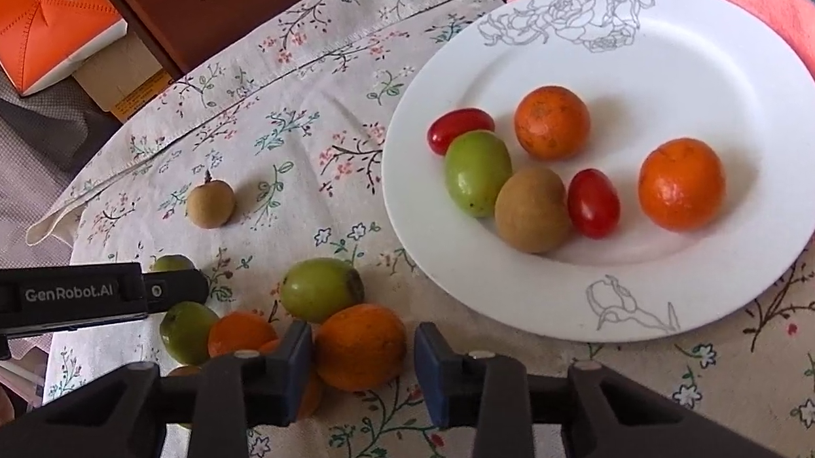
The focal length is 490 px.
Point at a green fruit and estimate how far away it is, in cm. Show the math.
Pixel: (476, 164)
Edge pixels: (458, 206), (493, 133)
Span in pixels = √((493 − 458)² + (206 − 133)²) = 81 px
True span ≈ 3.2 cm
Depth = focal length × true span / span in pixels = 490 × 3.2 / 81 = 19.4 cm
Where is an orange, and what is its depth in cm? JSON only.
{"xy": [680, 178], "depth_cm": 13.1}
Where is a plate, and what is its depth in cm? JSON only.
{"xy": [662, 61], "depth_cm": 18.9}
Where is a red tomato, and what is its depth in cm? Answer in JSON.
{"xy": [593, 202], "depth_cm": 15.3}
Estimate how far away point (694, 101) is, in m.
0.17
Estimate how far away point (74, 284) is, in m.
0.14
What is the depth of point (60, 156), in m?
0.51
